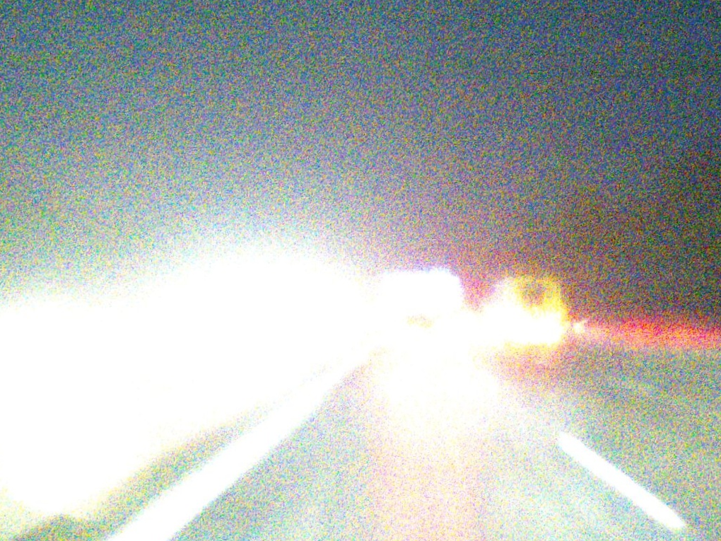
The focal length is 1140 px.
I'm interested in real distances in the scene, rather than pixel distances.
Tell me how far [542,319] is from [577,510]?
60507 millimetres

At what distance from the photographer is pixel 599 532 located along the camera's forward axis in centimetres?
826

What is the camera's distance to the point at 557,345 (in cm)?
6913

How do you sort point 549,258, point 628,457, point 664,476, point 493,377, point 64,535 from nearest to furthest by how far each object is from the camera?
point 64,535 → point 664,476 → point 628,457 → point 493,377 → point 549,258

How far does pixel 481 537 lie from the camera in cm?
815

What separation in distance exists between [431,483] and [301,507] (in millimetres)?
1642

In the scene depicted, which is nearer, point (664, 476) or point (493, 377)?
point (664, 476)

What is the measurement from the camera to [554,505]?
9215mm

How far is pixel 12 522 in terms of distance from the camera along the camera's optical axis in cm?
801

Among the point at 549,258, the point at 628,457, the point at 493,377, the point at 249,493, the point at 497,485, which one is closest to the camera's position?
the point at 249,493

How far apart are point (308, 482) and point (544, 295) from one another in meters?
59.7

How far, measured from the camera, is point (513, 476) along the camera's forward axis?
10.9m

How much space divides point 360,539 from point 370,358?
20907 millimetres

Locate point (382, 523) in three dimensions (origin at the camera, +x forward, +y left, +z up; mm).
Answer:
(8591, -163, -1829)

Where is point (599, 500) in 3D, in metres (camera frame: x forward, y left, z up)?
(9.84, -2.09, -1.92)

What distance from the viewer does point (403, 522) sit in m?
8.60

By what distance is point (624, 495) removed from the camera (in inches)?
396

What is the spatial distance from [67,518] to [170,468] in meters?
3.09

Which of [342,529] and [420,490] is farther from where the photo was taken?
[420,490]

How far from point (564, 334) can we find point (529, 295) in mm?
3074

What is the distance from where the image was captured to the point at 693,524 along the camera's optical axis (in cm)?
852

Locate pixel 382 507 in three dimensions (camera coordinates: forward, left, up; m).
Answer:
(9.37, -0.18, -1.86)
